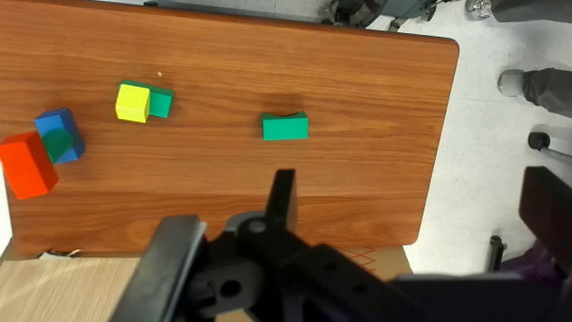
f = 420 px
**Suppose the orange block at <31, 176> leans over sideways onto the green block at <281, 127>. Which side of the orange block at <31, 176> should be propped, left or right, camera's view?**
right

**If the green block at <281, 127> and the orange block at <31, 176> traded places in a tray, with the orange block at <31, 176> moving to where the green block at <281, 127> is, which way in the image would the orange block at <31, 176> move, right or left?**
right

